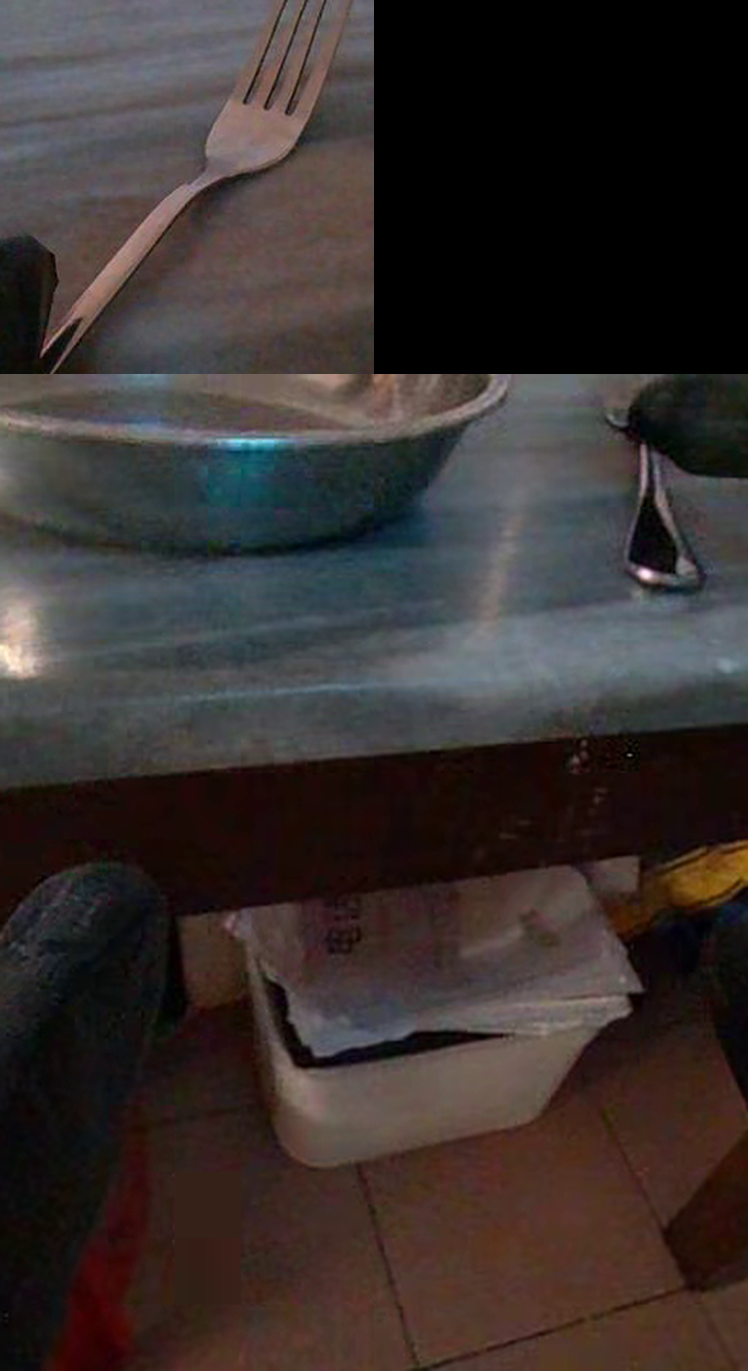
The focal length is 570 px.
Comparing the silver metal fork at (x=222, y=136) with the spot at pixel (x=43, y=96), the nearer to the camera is the silver metal fork at (x=222, y=136).
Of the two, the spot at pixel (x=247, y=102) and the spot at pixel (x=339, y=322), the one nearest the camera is the spot at pixel (x=339, y=322).
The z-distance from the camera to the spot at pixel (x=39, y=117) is 0.16m.
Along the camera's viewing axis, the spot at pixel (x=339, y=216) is 0.12m out.
